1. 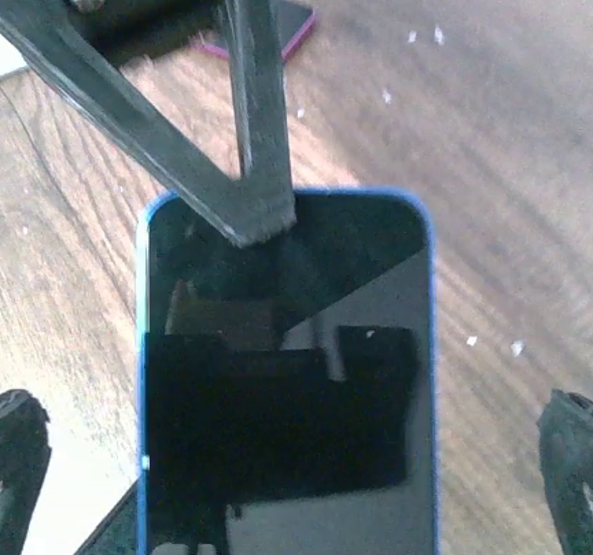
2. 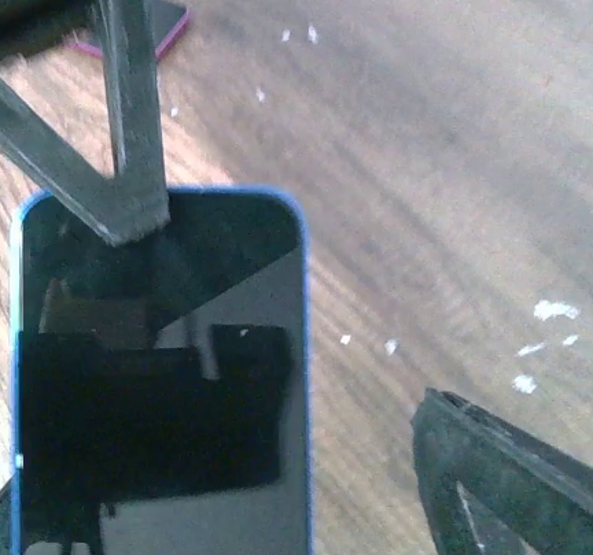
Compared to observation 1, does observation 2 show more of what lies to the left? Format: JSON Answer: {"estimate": "no"}
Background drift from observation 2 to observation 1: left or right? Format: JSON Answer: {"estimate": "right"}
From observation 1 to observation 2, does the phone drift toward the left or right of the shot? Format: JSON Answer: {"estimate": "left"}
